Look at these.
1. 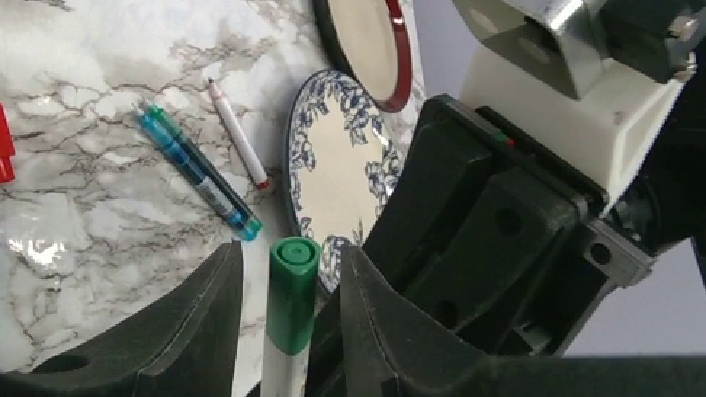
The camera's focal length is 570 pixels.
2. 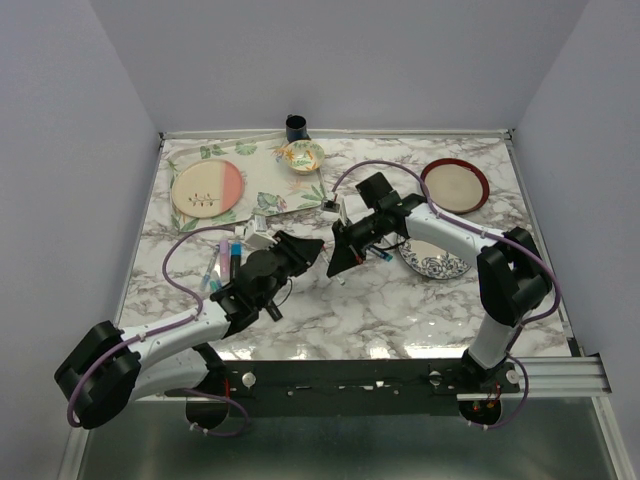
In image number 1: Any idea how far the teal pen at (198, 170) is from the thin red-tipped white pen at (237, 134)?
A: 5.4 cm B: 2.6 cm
A
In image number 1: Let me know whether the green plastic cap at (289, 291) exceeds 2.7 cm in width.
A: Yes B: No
B
